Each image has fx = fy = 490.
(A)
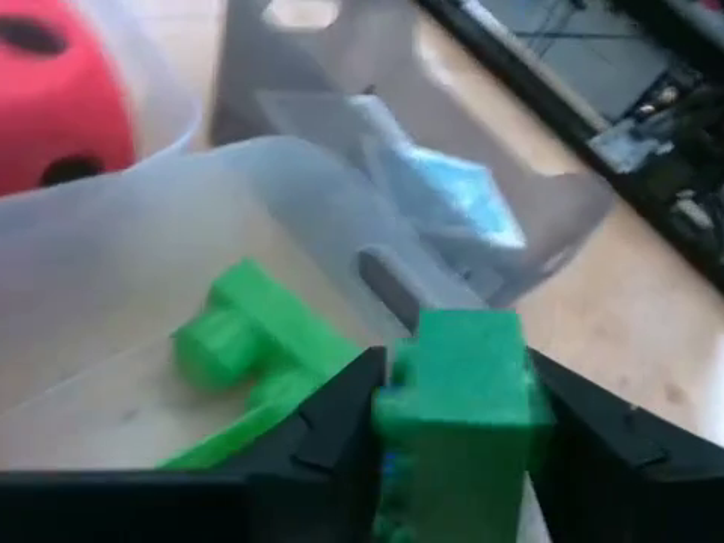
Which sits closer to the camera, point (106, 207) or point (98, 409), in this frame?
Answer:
Point (106, 207).
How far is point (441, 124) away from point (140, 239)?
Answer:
About 225 mm.
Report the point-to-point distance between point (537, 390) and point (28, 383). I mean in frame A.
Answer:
About 154 mm.
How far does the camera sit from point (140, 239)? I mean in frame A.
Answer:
About 144 mm.
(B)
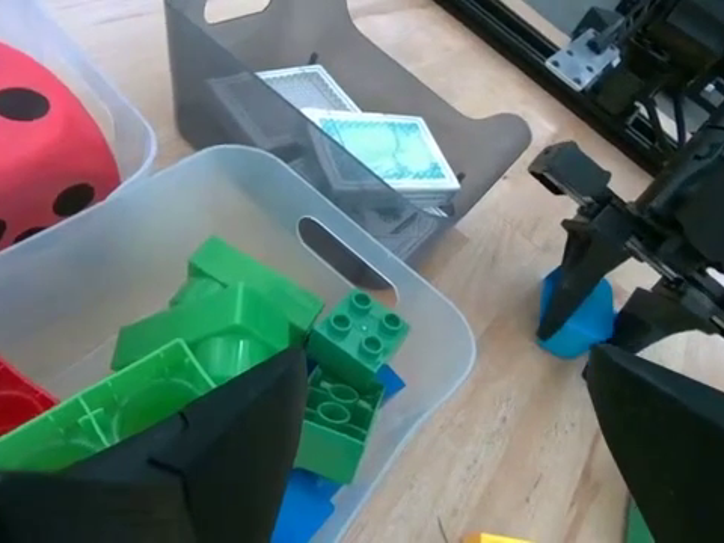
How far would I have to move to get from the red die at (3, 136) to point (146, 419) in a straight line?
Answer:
About 109 mm.
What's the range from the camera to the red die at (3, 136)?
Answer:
About 175 mm.
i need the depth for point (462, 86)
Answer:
About 473 mm.
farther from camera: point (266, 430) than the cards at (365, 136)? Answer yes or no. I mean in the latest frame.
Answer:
No.
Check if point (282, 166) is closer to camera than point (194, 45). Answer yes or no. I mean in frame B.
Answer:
Yes.
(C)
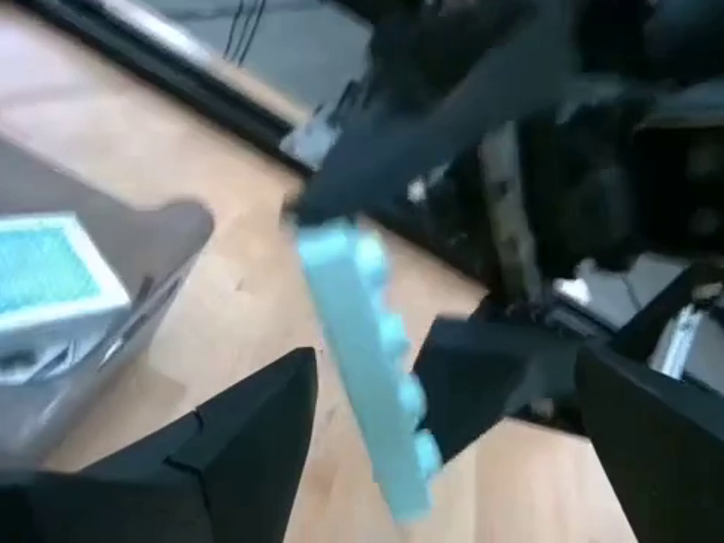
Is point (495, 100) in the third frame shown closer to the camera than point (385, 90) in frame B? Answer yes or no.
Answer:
Yes.
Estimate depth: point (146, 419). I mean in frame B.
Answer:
About 156 mm.
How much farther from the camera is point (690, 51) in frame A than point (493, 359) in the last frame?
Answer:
606 mm.
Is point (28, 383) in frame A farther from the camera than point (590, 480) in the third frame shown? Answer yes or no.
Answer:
No.
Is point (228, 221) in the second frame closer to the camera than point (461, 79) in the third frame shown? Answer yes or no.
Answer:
No.
